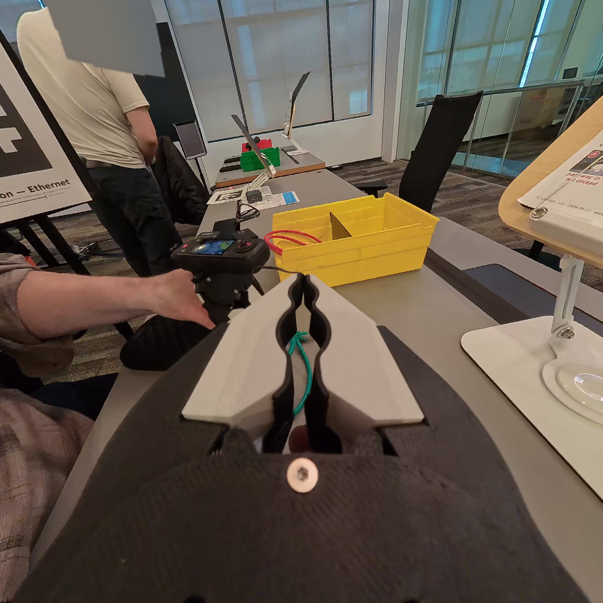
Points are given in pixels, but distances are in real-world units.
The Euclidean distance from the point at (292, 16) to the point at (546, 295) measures 5.3 metres.
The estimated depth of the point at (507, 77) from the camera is 4.5 metres.
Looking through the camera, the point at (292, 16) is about 3.7 metres away.
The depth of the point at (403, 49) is 3.8 metres.
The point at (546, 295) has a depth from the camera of 0.4 metres.
